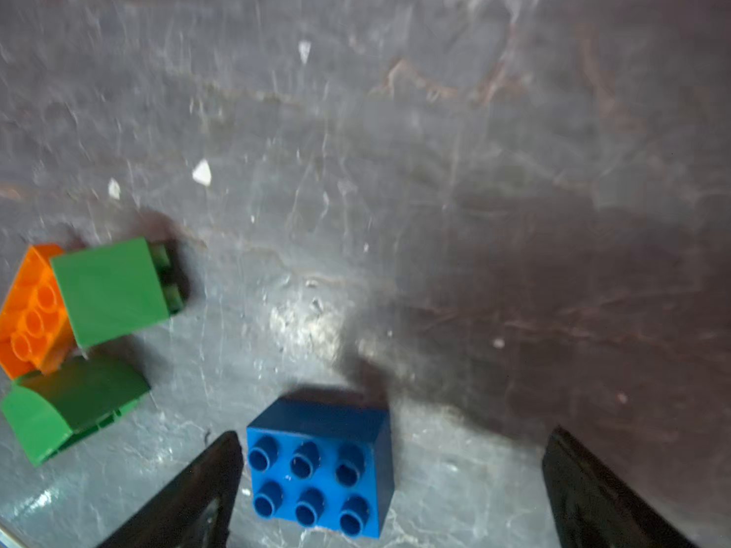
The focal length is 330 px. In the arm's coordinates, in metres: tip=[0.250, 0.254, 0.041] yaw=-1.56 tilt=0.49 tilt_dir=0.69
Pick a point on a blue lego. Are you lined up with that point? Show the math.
Blue lego: pixel (319, 466)
Where the gripper would land: (408, 405)
Error right in the image ≈ -0.025 m
Error up in the image ≈ -0.015 m
Image right, in the arm's axes = (cos(yaw), sin(yaw)) = (cos(-1.56), sin(-1.56)) = (0.011, -1.000)
Image up, in the arm's axes = (-sin(yaw), cos(yaw)) = (1.000, 0.011)
Move = error right · image right + error up · image up = -0.025 · (0.011, -1.000) + (-0.015) · (1.000, 0.011) = (-0.015, 0.025) m
Goal = tip + move = (0.250, 0.254) + (-0.015, 0.025) = (0.235, 0.279) m
Distance to move = √((-0.015)² + 0.025²) = 0.029 m
Lined up (within 0.02 m)? 0.029 ≥ 0.02, so no
